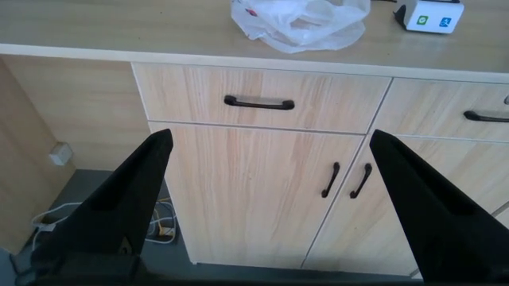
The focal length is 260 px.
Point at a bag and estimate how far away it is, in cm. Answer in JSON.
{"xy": [299, 25], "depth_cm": 40.8}
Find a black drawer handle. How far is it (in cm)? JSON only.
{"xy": [287, 106], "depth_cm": 47.0}
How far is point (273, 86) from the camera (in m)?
0.454
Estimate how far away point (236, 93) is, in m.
0.466
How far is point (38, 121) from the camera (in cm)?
112.2
